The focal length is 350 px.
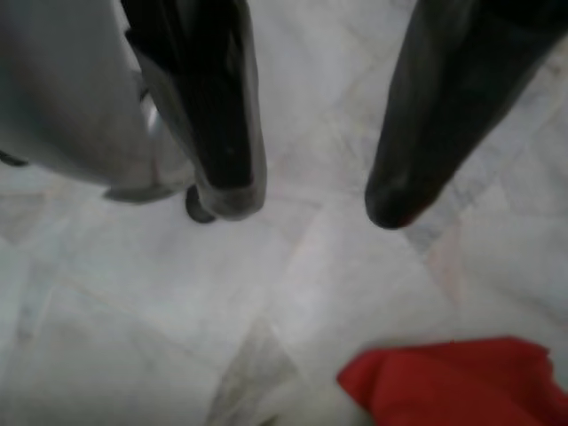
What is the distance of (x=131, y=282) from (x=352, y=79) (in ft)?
1.736

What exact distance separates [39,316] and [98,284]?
10.8cm

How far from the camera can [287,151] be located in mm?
623

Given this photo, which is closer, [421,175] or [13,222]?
[421,175]

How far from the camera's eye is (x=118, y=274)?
1.940 ft

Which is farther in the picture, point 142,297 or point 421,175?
point 142,297

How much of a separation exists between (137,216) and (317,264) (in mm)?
323

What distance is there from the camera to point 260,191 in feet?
0.290

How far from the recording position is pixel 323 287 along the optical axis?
2.043ft

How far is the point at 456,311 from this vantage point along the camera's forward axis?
2.117 feet

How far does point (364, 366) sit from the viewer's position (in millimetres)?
597

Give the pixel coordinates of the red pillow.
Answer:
[453,381]

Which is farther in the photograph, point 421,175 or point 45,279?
point 45,279

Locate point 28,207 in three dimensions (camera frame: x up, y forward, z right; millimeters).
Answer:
(18, 581, -430)

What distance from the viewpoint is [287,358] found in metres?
0.617

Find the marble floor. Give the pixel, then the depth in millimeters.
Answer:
(177, 337), 600 millimeters

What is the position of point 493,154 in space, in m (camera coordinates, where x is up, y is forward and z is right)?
(0.120, 0.661, 0.397)

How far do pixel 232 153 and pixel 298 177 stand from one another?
0.561 metres

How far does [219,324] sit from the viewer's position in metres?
0.608
